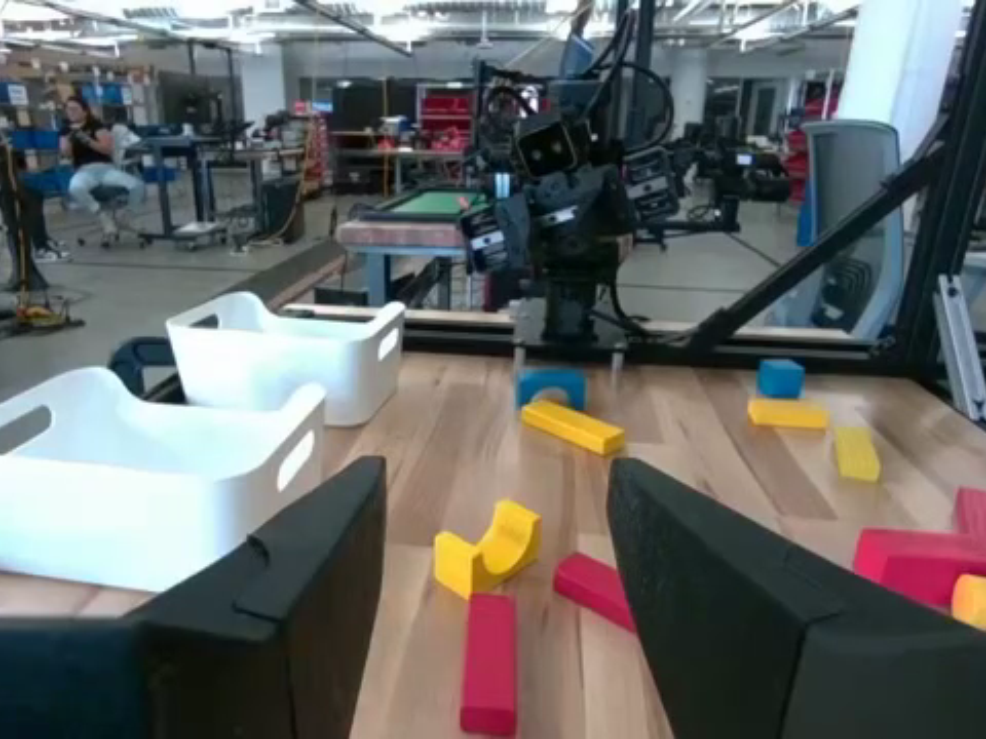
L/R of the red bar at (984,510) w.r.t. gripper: Right
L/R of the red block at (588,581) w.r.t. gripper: Right
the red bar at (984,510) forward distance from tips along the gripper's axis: 25 centimeters
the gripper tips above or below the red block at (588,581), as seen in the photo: Above
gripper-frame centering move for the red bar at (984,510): 31 centimeters to the right, 16 centimeters down
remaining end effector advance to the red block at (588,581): 20 centimeters
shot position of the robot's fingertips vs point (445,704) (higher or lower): Higher
